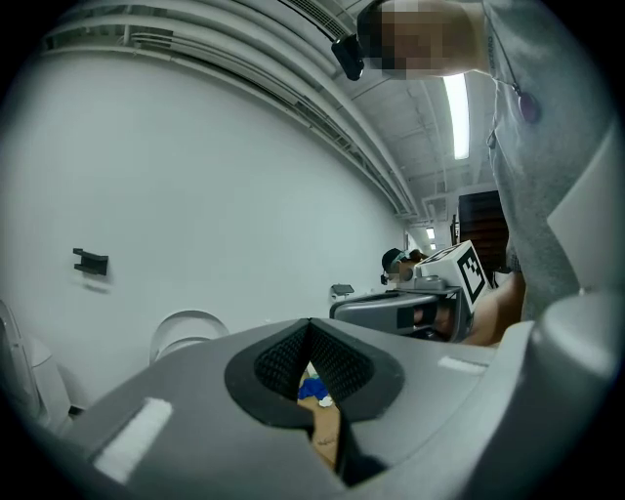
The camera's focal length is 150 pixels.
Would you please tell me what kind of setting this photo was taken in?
It is an indoor room with a pale wall and exposed pipes overhead.
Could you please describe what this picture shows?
A fisheye view over a grey gripper shows a person in a grey top standing close by, another person farther back, and a plain pale wall with pipes overhead.
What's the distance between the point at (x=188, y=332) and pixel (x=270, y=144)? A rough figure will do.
1.25 m
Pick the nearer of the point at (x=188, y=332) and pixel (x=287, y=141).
The point at (x=188, y=332)
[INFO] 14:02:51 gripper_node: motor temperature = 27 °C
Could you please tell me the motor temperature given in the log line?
27 °C
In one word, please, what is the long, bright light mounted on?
Ceiling
